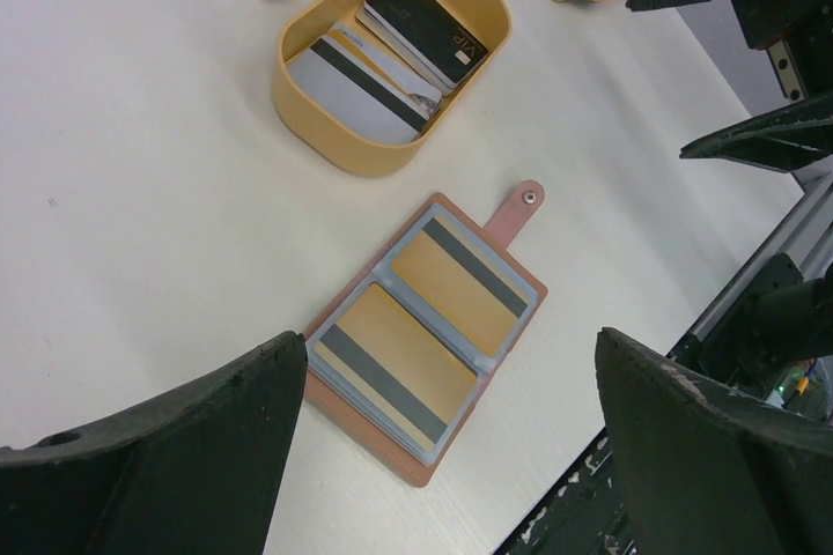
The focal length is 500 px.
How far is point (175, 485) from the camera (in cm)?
7.8
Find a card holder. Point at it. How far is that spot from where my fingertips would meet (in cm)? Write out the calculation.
Where the fingertips would meet: at (449, 342), depth ~ 14.9 cm
Card holder: at (415, 332), depth ~ 29.0 cm
Forward = object depth - fingertip depth = 29.0 - 14.9 = 14.1 cm
Right of the fingertips ~ -2.1 cm
Down from the fingertips ~ 1.2 cm
Straight-line distance = sqrt(forward**2 + right**2 + down**2) = sqrt(14.1**2 + (-2.1)**2 + 1.2**2) = 14.3 cm
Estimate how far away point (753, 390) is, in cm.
40.9
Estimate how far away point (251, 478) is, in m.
0.107
